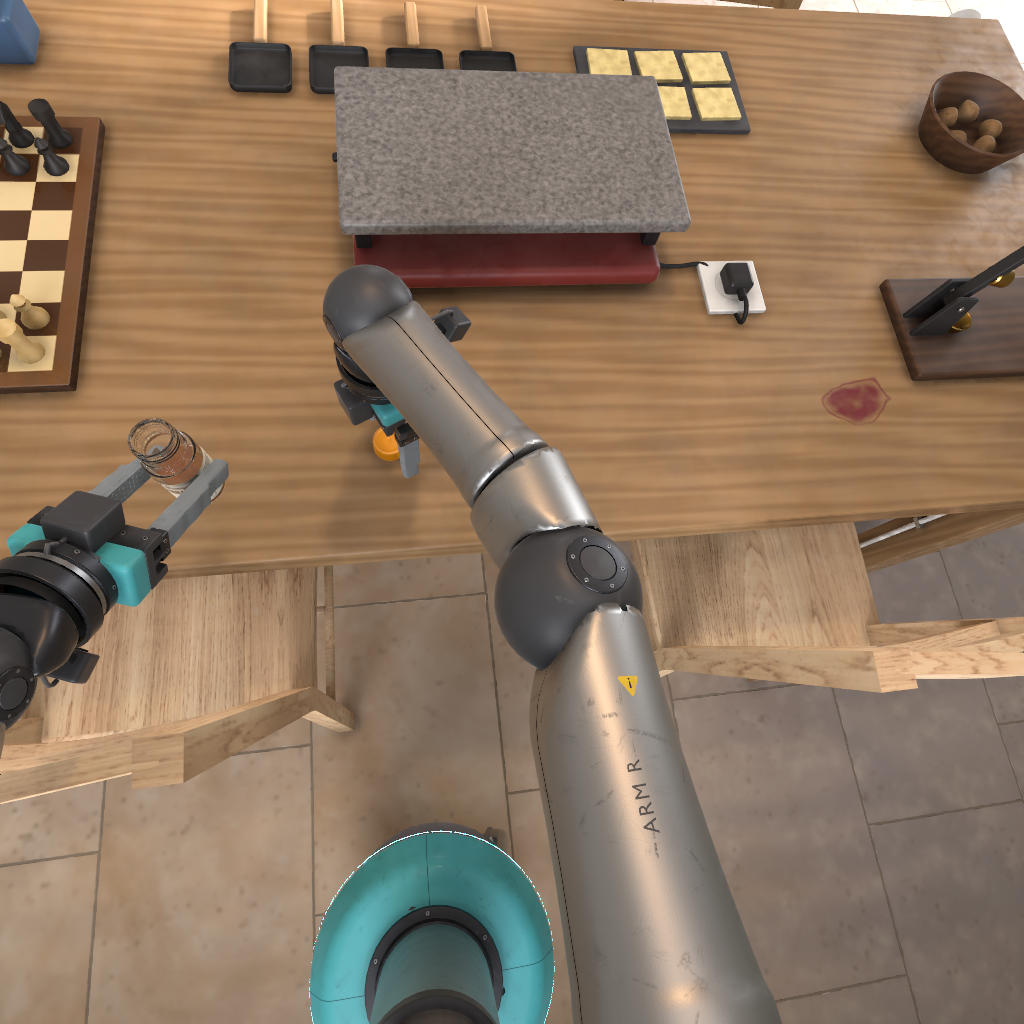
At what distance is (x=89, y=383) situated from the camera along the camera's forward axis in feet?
2.323

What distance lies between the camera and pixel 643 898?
253 millimetres

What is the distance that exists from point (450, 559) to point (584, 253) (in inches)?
33.20

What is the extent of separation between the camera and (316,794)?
1279 mm

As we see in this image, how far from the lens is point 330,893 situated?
1.227 meters

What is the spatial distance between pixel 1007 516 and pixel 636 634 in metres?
1.090

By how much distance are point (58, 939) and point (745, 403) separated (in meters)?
1.541

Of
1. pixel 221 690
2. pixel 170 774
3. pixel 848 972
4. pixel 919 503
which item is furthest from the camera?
pixel 848 972

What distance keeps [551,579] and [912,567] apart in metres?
1.638

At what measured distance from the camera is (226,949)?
3.868 ft

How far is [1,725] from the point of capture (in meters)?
0.326

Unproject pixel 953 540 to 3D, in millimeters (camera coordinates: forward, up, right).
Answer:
(1210, -56, 874)

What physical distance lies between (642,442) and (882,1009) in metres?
1.377

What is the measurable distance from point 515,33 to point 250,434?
30.73 inches

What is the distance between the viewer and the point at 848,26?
107.1 centimetres

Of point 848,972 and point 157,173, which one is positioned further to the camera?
point 848,972

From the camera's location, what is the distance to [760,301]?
33.35 inches

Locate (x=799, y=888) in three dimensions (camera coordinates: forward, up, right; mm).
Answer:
(1330, -819, 625)

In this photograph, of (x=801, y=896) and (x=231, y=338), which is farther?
(x=801, y=896)

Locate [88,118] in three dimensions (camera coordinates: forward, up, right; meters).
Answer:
(0.804, 0.518, -0.557)

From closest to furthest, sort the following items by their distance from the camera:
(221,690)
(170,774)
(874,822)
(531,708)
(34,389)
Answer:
1. (531,708)
2. (170,774)
3. (34,389)
4. (221,690)
5. (874,822)

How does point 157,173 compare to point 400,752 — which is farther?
point 400,752

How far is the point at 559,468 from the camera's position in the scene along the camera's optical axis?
38.8 centimetres
